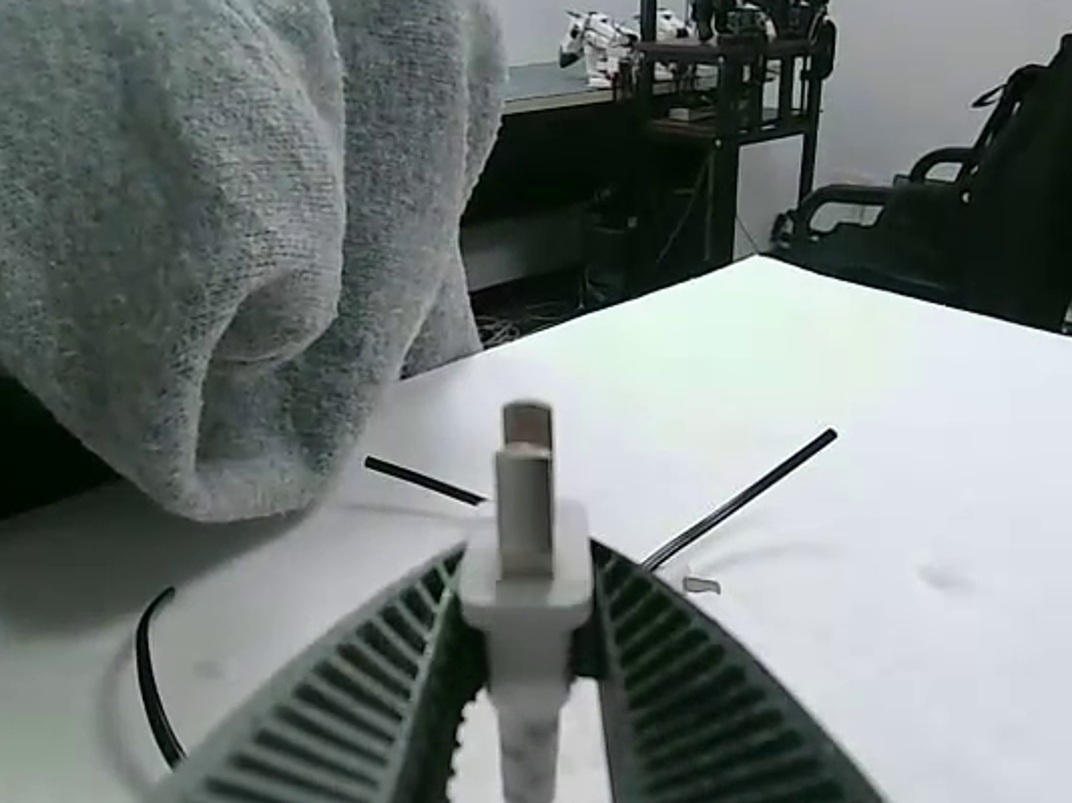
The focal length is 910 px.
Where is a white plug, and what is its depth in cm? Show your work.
Location: (526, 563)
Endpoints: (462, 609), (591, 609)
Apparent span = 591 - 462 = 129 px
Actual span ~ 1.6 cm
Distance from the camera = focal length * actual span / apparent span = 910 * 1.6 / 129 = 11.3 cm
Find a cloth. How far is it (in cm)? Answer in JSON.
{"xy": [201, 155], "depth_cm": 32.7}
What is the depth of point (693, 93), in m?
2.18
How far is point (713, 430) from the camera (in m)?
0.44
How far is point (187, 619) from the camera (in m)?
0.34
